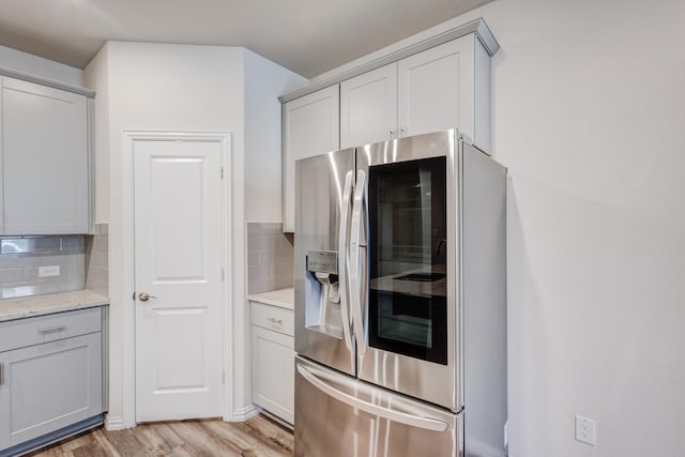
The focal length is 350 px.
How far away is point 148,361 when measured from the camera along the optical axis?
2.52 meters

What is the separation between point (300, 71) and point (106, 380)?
9.27ft

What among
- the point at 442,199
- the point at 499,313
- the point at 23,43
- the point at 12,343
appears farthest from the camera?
the point at 23,43

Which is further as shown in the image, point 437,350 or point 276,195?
point 276,195

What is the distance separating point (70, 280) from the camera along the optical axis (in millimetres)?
2861

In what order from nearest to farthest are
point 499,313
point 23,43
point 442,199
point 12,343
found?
point 442,199, point 499,313, point 12,343, point 23,43

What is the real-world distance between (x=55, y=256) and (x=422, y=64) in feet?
10.1

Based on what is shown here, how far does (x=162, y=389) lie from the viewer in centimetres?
254

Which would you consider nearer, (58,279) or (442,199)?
(442,199)

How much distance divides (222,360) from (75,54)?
102 inches

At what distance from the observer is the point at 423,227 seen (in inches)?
56.8

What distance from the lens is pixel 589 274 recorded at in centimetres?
173

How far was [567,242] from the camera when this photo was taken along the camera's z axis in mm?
1789

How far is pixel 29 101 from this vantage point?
244 cm

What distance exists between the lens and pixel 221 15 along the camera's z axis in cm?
222

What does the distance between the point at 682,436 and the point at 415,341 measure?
1237 millimetres

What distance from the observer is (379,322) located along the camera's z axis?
155 centimetres

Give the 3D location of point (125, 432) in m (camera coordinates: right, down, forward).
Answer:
(-1.49, 1.41, 2.42)

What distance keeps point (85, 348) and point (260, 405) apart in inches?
50.1

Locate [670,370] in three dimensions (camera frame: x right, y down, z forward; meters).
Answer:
(1.43, 0.62, 1.54)

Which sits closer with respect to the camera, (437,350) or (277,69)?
(437,350)

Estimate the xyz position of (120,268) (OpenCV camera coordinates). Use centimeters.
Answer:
(-157, 28, 249)

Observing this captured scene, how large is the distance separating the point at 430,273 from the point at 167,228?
6.49 feet
